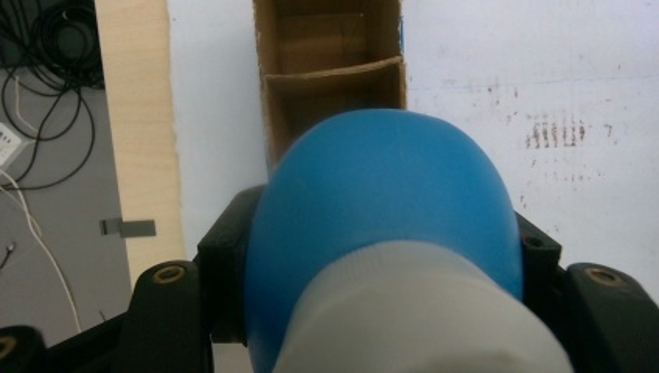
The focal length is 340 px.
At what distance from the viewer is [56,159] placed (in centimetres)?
109.1

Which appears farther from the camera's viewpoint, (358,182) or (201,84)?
(201,84)

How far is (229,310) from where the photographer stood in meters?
0.08

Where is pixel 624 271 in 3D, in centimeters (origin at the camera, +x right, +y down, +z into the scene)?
(37.6, 10.7, 42.7)

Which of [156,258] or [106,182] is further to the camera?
[106,182]

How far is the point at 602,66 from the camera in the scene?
39.8 centimetres

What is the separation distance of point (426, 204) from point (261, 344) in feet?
0.15

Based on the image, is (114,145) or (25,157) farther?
(25,157)

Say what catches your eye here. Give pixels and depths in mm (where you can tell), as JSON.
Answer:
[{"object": "bottle", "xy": [381, 193], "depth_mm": 71}, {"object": "box", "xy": [334, 70]}]

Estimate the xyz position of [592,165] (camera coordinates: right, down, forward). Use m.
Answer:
(0.323, -0.027, 0.410)

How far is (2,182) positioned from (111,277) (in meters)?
0.46

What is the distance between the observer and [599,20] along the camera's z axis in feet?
1.29

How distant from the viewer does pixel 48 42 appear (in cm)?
102.6

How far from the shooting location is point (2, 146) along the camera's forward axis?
3.539 ft

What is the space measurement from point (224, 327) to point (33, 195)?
1.40 metres

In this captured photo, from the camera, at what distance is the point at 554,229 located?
0.42 m

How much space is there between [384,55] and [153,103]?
290mm

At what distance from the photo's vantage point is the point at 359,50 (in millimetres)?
388
